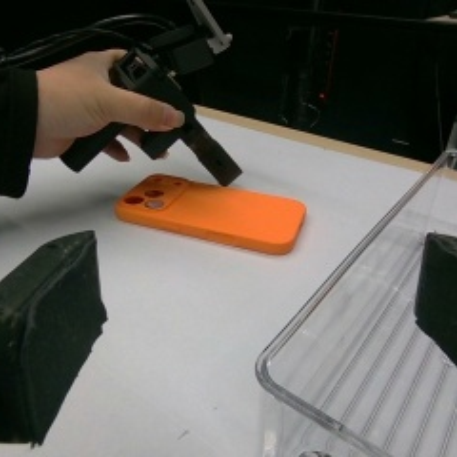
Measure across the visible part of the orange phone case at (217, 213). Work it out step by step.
True span ~ 15.1 cm
Opposite edges: (124, 194), (300, 230)
Span in pixels = sqrt((300 - 124)**2 + (230 - 194)**2) = 180 px
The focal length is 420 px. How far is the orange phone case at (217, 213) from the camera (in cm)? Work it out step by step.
Depth = focal length * true span / span in pixels = 420 * 15.1 / 180 = 35.2 cm
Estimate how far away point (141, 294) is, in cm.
26.5
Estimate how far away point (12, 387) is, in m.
0.063
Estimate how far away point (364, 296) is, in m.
0.221
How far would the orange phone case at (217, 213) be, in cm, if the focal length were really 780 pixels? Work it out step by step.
Depth = focal length * true span / span in pixels = 780 * 15.1 / 180 = 65.4 cm
